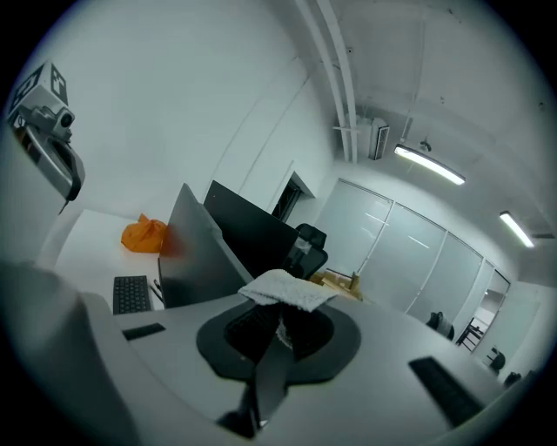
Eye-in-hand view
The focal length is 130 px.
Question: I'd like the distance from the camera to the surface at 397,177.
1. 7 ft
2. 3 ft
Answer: 1

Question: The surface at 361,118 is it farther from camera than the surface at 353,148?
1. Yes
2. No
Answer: 2

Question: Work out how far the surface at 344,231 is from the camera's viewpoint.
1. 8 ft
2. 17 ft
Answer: 1

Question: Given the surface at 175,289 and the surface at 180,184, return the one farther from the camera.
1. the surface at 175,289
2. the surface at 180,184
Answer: 2

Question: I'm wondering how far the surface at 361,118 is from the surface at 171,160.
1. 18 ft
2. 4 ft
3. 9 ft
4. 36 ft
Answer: 3

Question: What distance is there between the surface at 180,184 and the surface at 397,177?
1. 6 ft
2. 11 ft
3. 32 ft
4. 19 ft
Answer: 2

